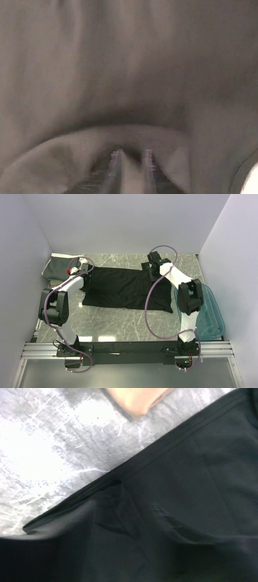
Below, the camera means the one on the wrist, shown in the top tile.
> How much is the distance from point (111, 188) to the shirt near (84, 39)?
104 millimeters
> Straight-line distance, point (191, 81) to point (36, 174)?
138 millimeters
> Find the depth of the shirt near (84, 39).
197 millimeters
> Find the depth of point (191, 81).
212 millimeters
> Point (197, 20) or point (111, 188), farther from camera?
point (197, 20)
> How far away from the viewer does point (69, 131) sit?
219 millimeters
> At what distance from the camera does point (36, 174) appear?
227 millimeters
